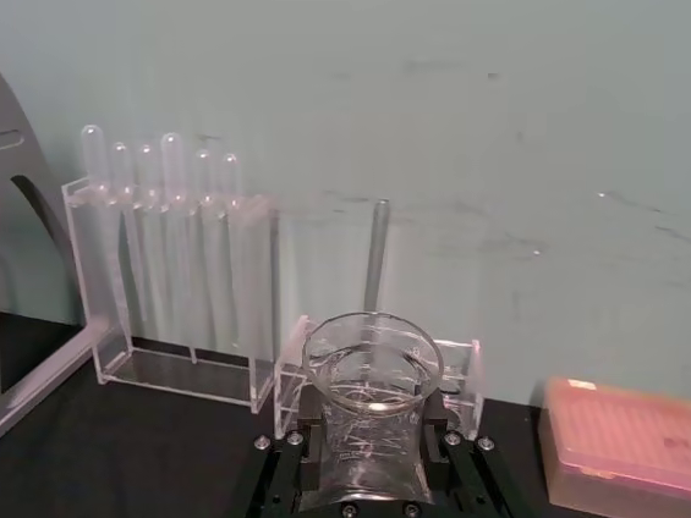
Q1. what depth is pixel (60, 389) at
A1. 43.0 centimeters.

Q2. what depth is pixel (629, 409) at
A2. 36.5 centimeters.

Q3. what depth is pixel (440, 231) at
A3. 39.1 centimeters.

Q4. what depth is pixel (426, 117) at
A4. 35.6 centimeters.

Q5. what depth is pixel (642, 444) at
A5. 33.5 centimeters.

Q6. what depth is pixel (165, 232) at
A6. 44.4 centimeters.

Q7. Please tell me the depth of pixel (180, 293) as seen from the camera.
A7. 47.4 centimeters.

